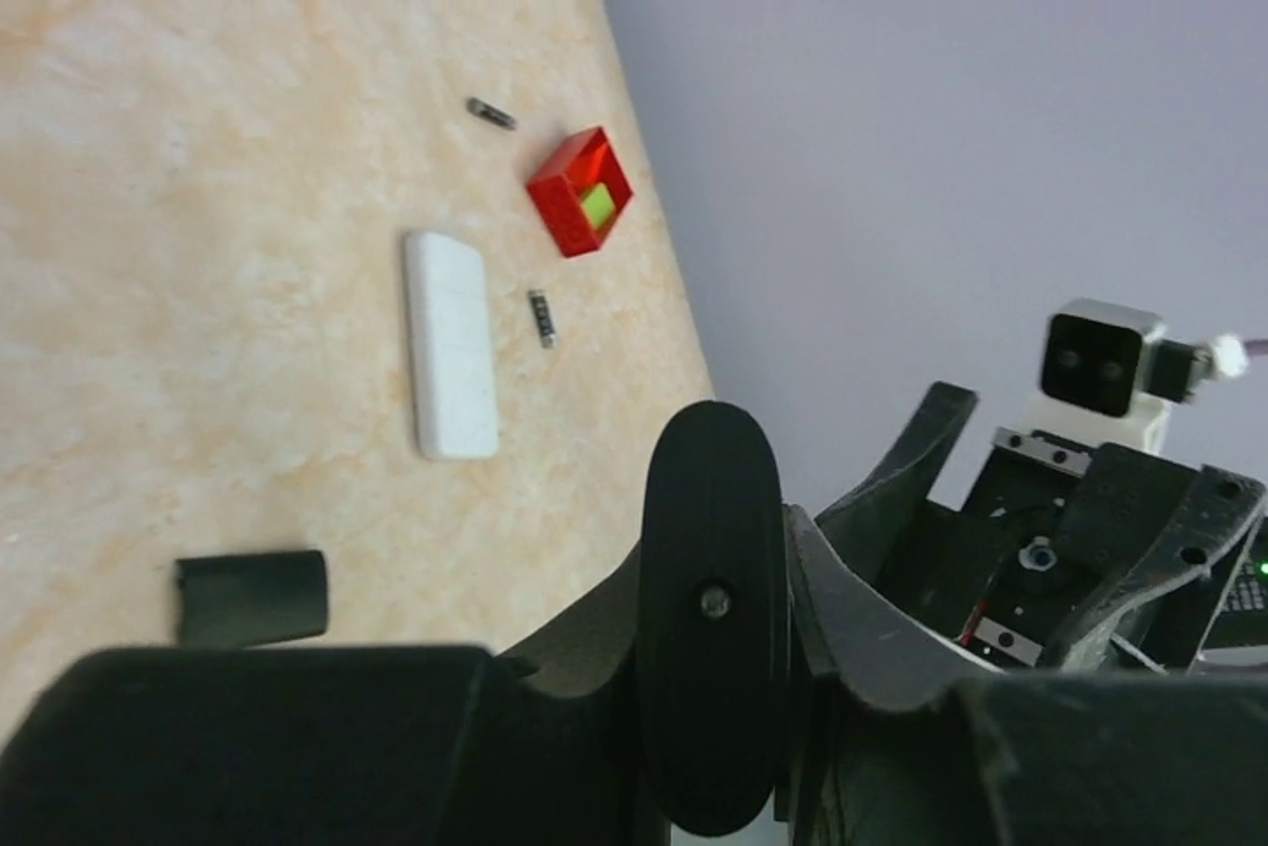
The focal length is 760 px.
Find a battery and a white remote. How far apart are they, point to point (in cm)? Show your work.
Battery: pixel (538, 295), depth ≈ 55.4 cm
White remote: pixel (444, 263), depth ≈ 44.6 cm
Gap across the image ≈ 2.7 cm
Depth gap = 55.4 − 44.6 = 10.8 cm
Straight-line distance = √(gap across the image² + depth gap²) = √(2.7² + 10.8²) = 11.1 cm
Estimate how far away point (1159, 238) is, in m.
0.710
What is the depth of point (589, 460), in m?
0.589
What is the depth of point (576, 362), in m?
0.595
